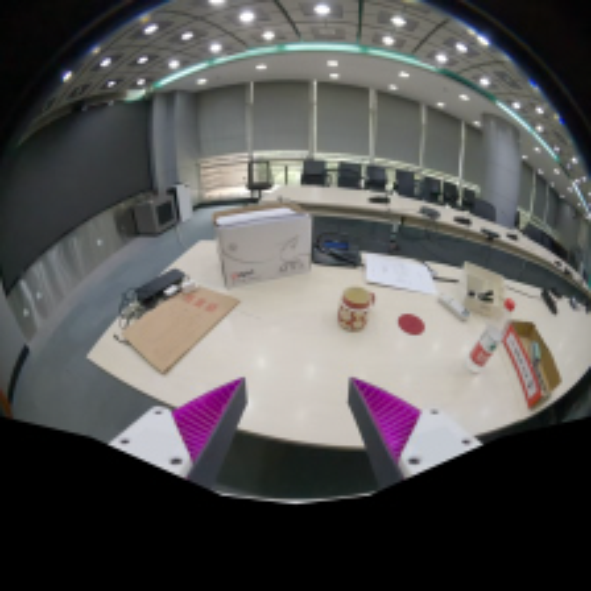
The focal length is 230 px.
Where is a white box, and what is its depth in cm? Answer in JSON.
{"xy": [262, 246], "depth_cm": 73.5}
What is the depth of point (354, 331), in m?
0.609
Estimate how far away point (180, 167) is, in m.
3.716
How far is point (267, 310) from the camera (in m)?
0.685
